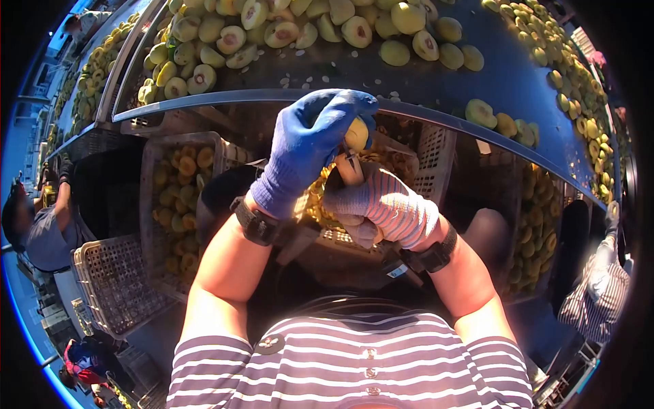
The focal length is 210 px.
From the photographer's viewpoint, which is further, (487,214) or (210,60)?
(210,60)

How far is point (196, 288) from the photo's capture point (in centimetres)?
23.2

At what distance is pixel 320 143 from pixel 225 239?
160mm

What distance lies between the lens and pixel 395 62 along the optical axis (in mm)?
302

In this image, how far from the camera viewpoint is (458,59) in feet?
0.91

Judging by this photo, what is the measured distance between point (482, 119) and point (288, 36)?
38.8cm

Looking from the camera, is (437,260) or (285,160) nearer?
(285,160)

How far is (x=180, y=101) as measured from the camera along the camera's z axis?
0.31 m

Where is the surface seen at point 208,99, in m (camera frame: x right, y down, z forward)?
(-0.205, -0.196, 0.309)

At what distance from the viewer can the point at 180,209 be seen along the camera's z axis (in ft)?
1.89

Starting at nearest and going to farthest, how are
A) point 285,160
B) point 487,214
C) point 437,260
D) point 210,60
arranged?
point 285,160 < point 437,260 < point 487,214 < point 210,60

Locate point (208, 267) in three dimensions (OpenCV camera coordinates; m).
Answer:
(-0.142, 0.078, 0.233)

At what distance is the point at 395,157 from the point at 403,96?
1.219 feet

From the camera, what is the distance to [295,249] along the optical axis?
0.831 feet

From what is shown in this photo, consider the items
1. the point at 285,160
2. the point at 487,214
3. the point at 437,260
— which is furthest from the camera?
the point at 487,214

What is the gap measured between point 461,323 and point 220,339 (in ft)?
1.03

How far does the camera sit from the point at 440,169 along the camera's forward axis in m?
0.46

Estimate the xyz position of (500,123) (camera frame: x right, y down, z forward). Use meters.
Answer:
(0.335, -0.153, 0.254)

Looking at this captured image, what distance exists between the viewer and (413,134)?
69.6cm

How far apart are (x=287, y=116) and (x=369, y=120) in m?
0.09

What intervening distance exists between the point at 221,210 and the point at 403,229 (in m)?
0.25

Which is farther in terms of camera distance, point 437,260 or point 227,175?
point 227,175

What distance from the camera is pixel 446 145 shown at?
0.45 meters
